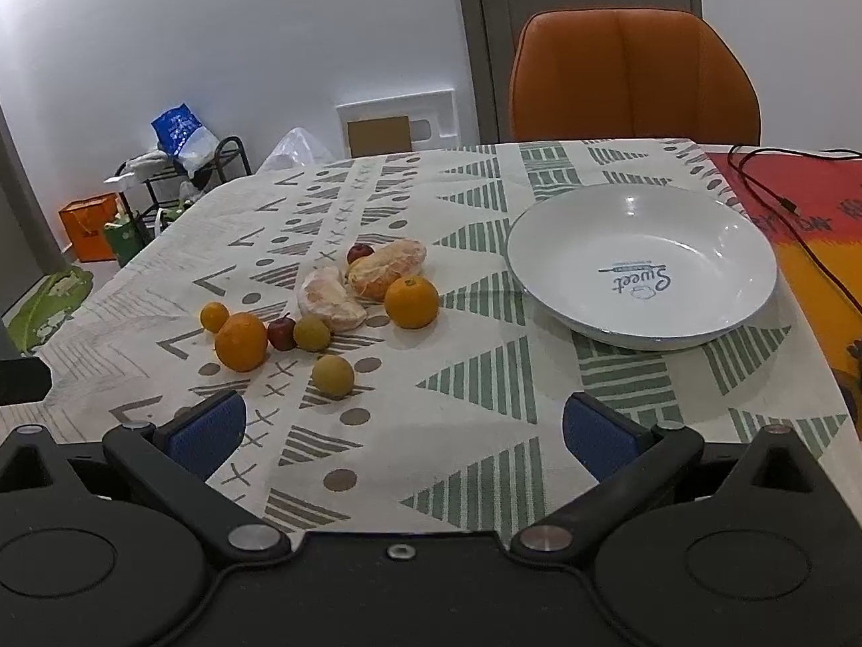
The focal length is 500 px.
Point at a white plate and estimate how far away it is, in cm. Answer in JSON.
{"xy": [637, 266], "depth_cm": 36.2}
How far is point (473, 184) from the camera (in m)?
0.540
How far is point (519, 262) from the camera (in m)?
0.347
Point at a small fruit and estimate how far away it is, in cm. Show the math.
Location: (333, 375)
Opposite edges: (314, 365), (353, 385)
Apparent span = √((353 − 314)² + (385 − 365)²) = 44 px
Actual span ≈ 2.9 cm
Depth = focal length × actual span / apparent span = 500 × 2.9 / 44 = 33.0 cm
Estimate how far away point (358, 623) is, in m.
0.043
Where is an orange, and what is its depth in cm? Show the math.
Location: (411, 300)
Opposite edges: (384, 302), (438, 302)
Apparent span = 438 − 384 = 54 px
Actual span ≈ 3.9 cm
Depth = focal length × actual span / apparent span = 500 × 3.9 / 54 = 36.1 cm
